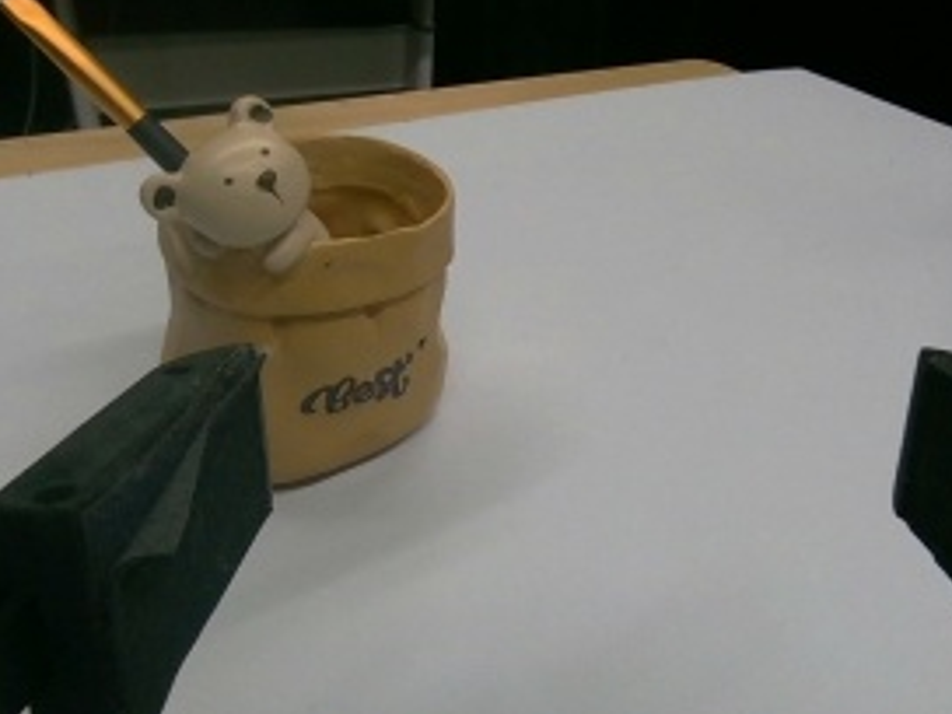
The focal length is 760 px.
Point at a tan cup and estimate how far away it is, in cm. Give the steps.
Pixel: (337, 316)
Edges: (173, 311), (439, 311)
Size in pixels = 439 - 173 = 266 px
Physical size ~ 7.0 cm
Distance from the camera = focal length * physical size / size in pixels = 760 * 7.0 / 266 = 20.0 cm
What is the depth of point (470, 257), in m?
0.336
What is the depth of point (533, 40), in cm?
218.4
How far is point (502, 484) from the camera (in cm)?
22.7
